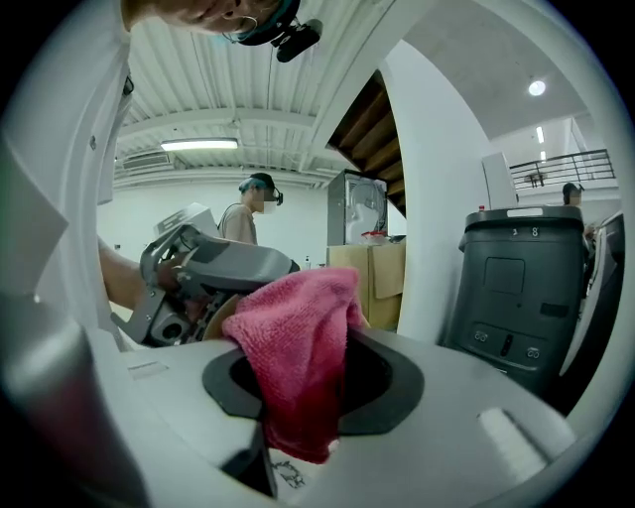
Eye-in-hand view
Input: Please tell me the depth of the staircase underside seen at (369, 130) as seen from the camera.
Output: 1.55 m
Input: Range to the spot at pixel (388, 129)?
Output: 1.36 m
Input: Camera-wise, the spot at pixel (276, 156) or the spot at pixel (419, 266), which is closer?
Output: The spot at pixel (419, 266)
